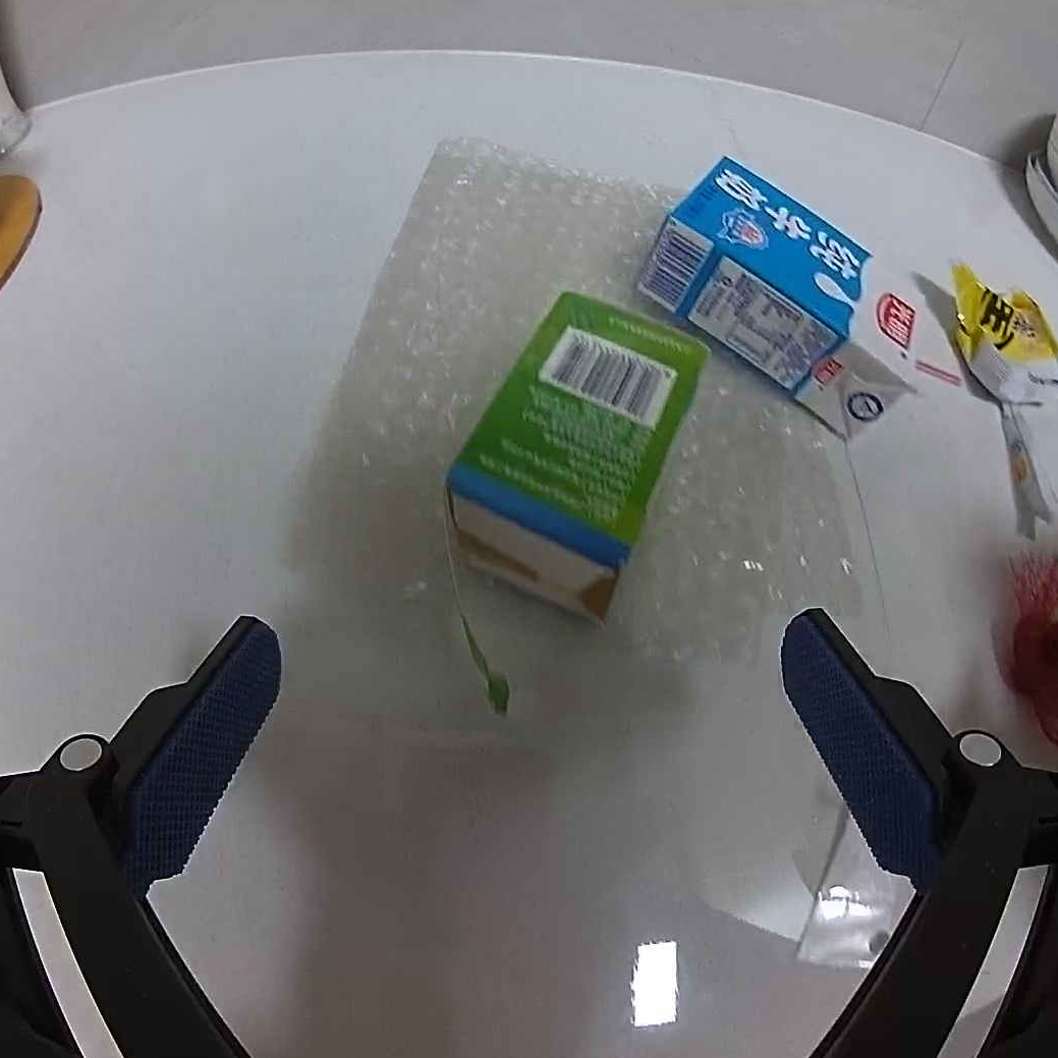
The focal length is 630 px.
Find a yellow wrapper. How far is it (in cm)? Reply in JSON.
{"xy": [1005, 338], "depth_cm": 26.4}
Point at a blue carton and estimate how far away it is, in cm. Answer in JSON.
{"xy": [745, 261], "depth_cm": 20.1}
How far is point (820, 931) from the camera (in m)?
0.138
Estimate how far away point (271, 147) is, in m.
0.299
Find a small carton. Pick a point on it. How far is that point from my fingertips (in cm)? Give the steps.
Where the fingertips would meet: pixel (525, 620), depth: about 13.1 cm
Small carton: pixel (559, 467), depth: about 15.0 cm
Forward = object depth - fingertip depth = 15.0 - 13.1 = 1.9 cm
Right of the fingertips: about 0.8 cm
Down from the fingertips: about -3.2 cm
Total distance = sqrt(forward^2 + right^2 + down^2) = sqrt(1.9^2 + 0.8^2 + (-3.2)^2) = 3.8 cm
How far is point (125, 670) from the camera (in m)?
0.164
